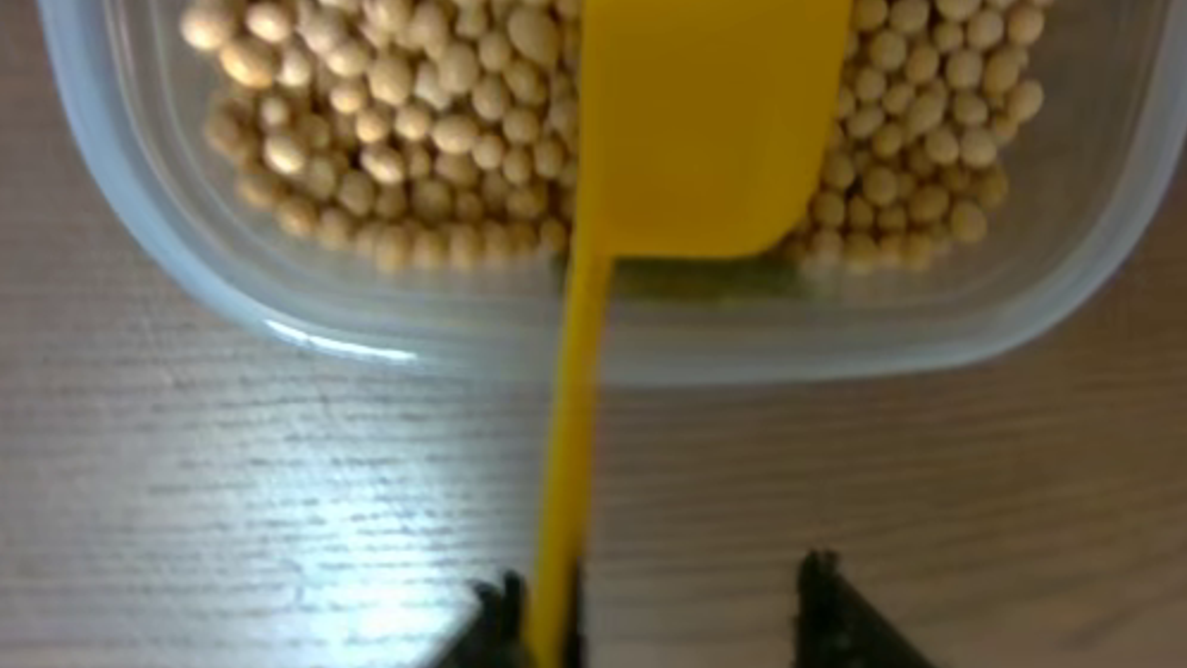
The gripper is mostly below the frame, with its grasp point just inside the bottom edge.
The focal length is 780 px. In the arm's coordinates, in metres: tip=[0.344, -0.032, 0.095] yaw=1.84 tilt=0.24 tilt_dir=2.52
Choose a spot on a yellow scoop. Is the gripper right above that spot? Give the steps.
Yellow scoop: at (713, 17)
Spot straight below the gripper: (569, 393)
Gap right in the picture ≈ 0.015 m
Gap up in the picture ≈ 0.078 m
Picture right, in the arm's axes = (cos(yaw), sin(yaw)) = (cos(1.84), sin(1.84)) = (-0.266, 0.964)
Picture up, in the arm's axes = (-sin(yaw), cos(yaw)) = (-0.964, -0.266)
Move = gap right × picture right + gap up × picture up = 0.015 × (-0.266, 0.964) + 0.078 × (-0.964, -0.266) = (-0.079, -0.006) m
Target = tip + move = (0.344, -0.032) + (-0.079, -0.006) = (0.265, -0.038) m
Length of the move = √((-0.079)² + (-0.006)²) = 0.079 m
Lined up (within 0.02 m)? 0.079 ≥ 0.02, so no
